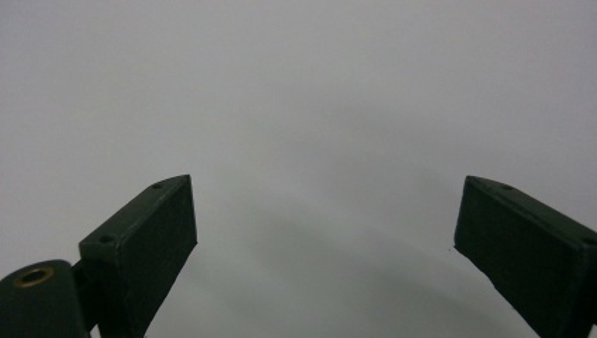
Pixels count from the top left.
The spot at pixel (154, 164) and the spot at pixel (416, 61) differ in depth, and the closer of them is the spot at pixel (154, 164).
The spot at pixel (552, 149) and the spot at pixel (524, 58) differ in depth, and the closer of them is the spot at pixel (552, 149).
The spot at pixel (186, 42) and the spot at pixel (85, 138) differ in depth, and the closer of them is the spot at pixel (85, 138).
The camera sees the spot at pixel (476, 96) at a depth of 0.173 m.
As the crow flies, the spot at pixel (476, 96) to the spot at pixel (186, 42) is 0.181 m.
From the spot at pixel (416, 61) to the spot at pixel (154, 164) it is 0.162 m.
